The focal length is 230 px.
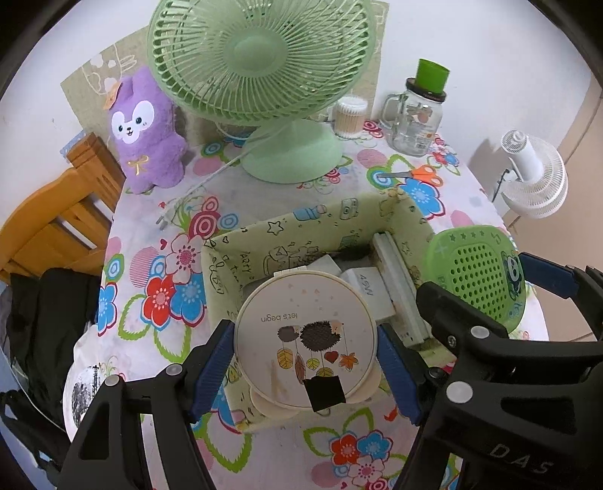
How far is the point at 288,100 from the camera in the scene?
0.184 m

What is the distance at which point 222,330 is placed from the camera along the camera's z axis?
0.100m

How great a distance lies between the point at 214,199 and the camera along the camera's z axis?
323 millimetres

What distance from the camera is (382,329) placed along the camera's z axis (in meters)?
0.103

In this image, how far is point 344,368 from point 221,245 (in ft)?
0.444

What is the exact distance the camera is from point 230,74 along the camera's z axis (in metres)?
0.142

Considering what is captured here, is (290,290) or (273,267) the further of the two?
(273,267)

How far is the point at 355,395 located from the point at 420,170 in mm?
383

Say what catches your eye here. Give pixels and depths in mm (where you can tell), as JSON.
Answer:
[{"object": "white flat bar", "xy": [400, 279], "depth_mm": 212}, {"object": "cotton-swab tub", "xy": [351, 117], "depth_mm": 342}, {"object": "purple plush", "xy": [145, 128], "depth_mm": 245}, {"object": "round cream case", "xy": [305, 339], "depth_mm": 109}, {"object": "pale green patterned storage box", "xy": [313, 222], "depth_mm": 194}, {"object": "white fan", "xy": [535, 181]}]

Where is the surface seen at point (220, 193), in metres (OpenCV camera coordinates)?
(-0.129, -0.107, 0.329)

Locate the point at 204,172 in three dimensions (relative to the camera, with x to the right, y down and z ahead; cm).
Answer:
(-17.3, -15.8, 35.3)

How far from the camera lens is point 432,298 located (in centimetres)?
9.1

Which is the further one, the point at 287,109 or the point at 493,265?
the point at 287,109

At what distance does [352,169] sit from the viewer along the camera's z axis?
1.133ft

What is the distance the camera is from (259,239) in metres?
0.189

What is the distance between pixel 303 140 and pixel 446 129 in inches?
17.49

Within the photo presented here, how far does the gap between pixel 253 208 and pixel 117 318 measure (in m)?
0.257
